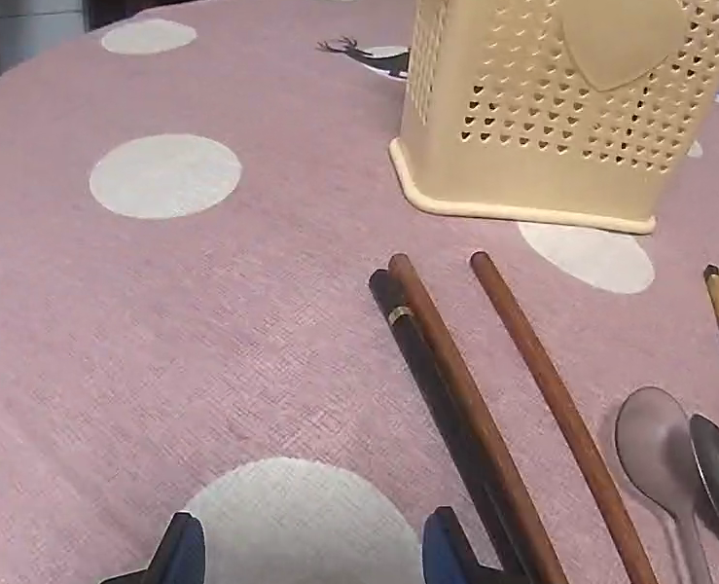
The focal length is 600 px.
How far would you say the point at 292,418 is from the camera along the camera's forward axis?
0.168m

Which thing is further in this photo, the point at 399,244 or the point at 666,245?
the point at 666,245

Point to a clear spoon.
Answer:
(653, 439)

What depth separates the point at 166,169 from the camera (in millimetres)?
254

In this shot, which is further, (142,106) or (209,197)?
(142,106)

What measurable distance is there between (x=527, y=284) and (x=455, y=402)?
0.238 ft

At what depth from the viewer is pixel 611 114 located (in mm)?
227

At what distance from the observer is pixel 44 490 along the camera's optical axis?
13.7 centimetres

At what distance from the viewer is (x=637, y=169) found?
0.249 metres

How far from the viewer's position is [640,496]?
0.535 feet

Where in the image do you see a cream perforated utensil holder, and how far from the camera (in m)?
(573, 77), 0.214 m

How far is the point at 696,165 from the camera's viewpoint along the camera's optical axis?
1.166 feet

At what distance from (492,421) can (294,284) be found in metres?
0.083

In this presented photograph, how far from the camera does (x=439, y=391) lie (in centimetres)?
17.9

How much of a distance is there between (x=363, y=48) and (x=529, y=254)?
228 millimetres

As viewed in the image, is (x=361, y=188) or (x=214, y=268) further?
(x=361, y=188)

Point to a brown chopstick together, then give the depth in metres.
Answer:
(454, 389), 0.182 metres

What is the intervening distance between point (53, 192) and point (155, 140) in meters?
0.058

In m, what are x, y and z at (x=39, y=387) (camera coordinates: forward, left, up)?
(0.161, 0.097, -0.027)

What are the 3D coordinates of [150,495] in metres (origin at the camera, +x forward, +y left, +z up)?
(0.142, 0.054, -0.052)
